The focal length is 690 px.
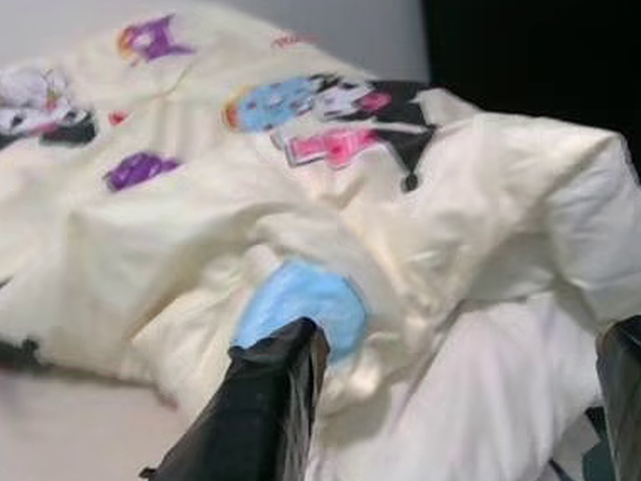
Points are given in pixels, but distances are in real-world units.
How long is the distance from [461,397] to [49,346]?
332mm

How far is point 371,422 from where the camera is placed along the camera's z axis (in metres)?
0.476

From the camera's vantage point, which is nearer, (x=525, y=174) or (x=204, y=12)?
(x=525, y=174)

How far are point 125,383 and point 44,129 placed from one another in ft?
1.502

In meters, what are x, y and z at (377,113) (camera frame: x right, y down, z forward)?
(0.070, -0.153, 0.830)

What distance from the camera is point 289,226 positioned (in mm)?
491

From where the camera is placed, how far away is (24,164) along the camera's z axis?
83.6 cm

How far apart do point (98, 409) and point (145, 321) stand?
10.6 centimetres

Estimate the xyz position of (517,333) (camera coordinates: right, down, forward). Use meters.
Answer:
(0.163, 0.077, 0.552)

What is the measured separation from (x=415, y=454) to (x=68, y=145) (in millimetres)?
610

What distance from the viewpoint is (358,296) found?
0.460 m

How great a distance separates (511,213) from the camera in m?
0.520

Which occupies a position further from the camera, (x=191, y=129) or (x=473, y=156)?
(x=191, y=129)

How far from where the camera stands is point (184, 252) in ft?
1.636

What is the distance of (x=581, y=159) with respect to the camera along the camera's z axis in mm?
493

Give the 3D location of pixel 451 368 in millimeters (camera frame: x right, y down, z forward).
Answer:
(102, 99, 521)

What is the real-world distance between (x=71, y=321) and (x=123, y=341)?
0.173ft

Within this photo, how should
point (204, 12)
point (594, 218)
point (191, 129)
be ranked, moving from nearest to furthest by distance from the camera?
point (594, 218), point (191, 129), point (204, 12)

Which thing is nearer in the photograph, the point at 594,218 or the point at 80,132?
the point at 594,218

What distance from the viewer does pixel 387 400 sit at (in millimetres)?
490

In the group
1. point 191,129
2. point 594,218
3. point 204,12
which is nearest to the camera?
point 594,218

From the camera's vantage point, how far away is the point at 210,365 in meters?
0.481

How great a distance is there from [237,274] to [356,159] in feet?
0.463
